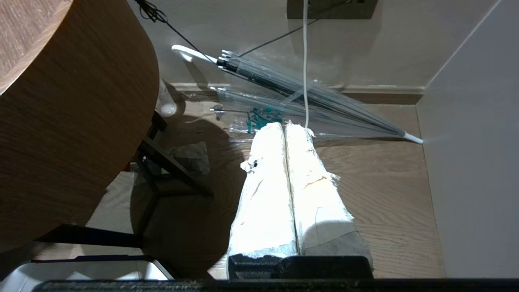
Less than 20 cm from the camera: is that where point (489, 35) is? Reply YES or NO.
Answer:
NO
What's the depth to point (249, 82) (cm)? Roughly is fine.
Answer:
72 cm
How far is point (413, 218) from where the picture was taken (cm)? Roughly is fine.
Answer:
68 cm
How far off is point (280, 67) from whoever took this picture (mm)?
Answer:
671 mm
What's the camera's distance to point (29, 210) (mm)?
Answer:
245 mm
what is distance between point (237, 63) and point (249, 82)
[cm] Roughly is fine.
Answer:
8 cm
